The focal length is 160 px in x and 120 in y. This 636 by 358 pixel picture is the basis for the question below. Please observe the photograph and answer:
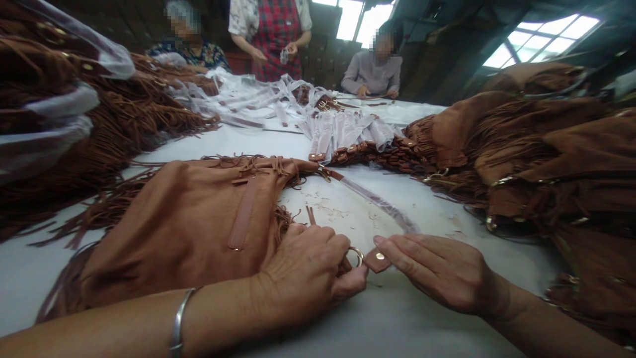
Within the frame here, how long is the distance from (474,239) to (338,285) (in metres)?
0.323

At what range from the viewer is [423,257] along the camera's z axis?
15.4 centimetres

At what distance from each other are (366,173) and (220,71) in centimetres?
110.1

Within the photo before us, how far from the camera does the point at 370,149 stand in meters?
0.433

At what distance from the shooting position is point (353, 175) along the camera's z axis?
421mm

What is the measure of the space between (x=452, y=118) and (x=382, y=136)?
0.211 m

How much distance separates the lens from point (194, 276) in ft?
0.571

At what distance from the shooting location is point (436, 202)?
14.70 inches

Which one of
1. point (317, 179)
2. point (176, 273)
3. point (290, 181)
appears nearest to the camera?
point (176, 273)

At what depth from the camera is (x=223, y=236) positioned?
203 millimetres

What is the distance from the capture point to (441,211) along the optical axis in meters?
0.354

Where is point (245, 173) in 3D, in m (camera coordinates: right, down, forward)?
(-0.126, -0.015, 0.305)

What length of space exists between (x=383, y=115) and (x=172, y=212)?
1.036 metres

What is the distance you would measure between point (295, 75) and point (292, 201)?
1.597 metres

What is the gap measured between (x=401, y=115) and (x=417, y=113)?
5.55 inches

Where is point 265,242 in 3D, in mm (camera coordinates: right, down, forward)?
(-60, 114, 213)

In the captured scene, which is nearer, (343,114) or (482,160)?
(482,160)

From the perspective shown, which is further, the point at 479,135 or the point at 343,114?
the point at 343,114

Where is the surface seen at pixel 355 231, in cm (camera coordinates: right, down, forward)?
(7.9, 12.2, 27.9)

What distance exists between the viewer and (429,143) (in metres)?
0.443

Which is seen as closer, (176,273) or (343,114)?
(176,273)

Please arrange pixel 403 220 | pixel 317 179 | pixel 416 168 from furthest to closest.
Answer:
pixel 416 168 → pixel 317 179 → pixel 403 220

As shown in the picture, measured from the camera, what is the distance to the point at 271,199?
0.869 ft
